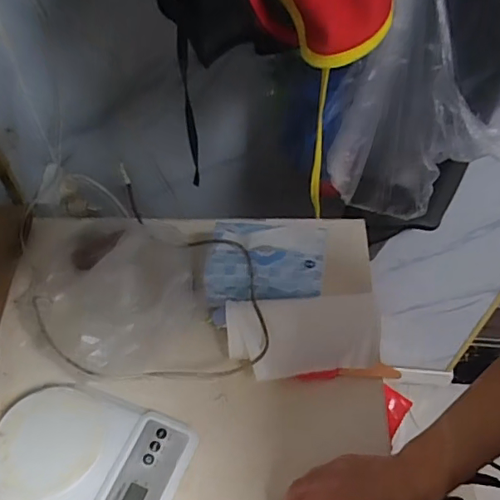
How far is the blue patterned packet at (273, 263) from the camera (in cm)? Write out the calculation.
Opposite edges: (204, 264), (323, 264)
Physical size ≈ 14.5 cm
Apparent size = 323 - 204 = 119 px
Focal length ≈ 520 px
Depth = focal length * physical size / apparent size = 520 * 14.5 / 119 = 63.4 cm
